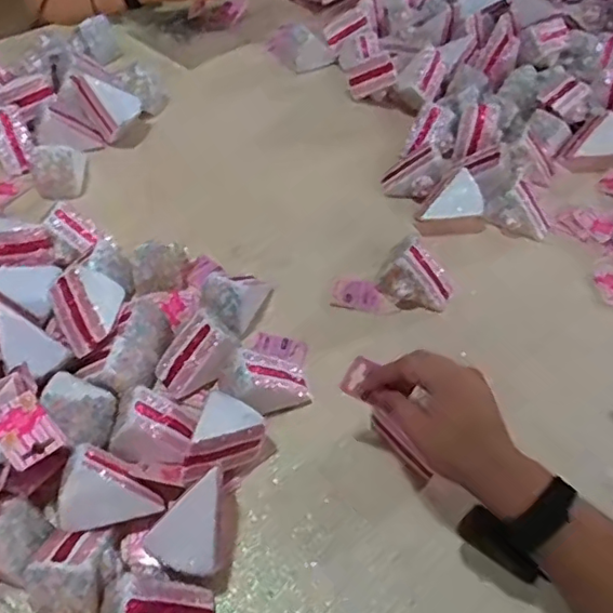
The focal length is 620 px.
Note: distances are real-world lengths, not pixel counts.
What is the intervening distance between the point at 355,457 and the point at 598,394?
29.4cm

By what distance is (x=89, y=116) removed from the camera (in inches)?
35.86

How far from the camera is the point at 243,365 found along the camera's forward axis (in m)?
0.620

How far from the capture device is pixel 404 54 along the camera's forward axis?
1054 mm

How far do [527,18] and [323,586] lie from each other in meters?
1.028

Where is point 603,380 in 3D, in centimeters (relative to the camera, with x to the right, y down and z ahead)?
(34.3, 8.5, 70.7)

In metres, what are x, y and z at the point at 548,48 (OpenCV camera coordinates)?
(0.392, -0.417, 1.012)

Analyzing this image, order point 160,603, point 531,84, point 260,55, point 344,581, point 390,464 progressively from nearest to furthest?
point 160,603
point 344,581
point 390,464
point 531,84
point 260,55

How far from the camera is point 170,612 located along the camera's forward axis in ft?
1.603

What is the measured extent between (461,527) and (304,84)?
84.9 centimetres

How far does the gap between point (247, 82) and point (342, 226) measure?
47.6cm

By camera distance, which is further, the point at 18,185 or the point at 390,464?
the point at 18,185

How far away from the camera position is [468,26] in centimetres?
105.0

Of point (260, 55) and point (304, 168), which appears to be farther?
point (260, 55)

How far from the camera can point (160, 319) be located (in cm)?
68.7

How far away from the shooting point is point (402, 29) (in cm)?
111.5

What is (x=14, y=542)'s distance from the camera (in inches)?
19.80

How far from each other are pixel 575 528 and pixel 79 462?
0.407 m

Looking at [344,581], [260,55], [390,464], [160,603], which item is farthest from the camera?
[260,55]

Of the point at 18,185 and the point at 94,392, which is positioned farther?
the point at 18,185

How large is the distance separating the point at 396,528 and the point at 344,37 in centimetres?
81.3

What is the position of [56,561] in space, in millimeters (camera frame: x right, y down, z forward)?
(-200, 205, 491)

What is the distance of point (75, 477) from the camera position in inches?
20.54
